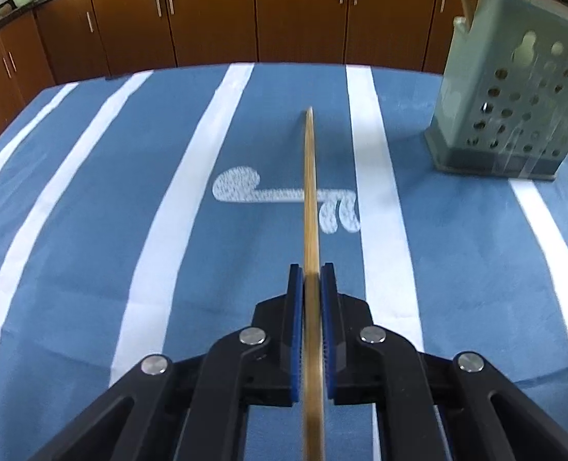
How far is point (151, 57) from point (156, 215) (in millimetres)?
1360

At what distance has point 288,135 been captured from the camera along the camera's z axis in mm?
244

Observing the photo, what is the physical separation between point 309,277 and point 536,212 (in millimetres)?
194

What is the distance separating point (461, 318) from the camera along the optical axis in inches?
5.81

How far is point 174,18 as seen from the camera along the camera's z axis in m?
1.05

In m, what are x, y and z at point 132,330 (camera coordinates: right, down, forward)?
(-0.082, 0.056, 0.152)

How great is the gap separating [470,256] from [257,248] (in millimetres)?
129

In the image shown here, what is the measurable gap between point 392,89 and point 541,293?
0.24m

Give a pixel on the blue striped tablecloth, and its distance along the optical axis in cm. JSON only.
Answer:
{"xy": [106, 221], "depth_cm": 19.7}

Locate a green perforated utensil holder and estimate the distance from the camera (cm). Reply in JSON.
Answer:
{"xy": [519, 103], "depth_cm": 15.4}

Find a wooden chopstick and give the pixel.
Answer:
(310, 191)

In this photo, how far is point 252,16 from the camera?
1061mm

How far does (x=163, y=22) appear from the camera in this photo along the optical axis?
41.75 inches

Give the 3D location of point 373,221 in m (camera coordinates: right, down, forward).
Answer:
(0.055, -0.005, 0.190)

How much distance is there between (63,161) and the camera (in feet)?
0.79

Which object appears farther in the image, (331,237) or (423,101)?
(423,101)

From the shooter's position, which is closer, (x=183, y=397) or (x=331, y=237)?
(x=183, y=397)

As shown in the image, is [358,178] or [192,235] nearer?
[192,235]

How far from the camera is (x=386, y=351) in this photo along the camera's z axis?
0.07 meters

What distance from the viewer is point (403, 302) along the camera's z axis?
15.7 centimetres
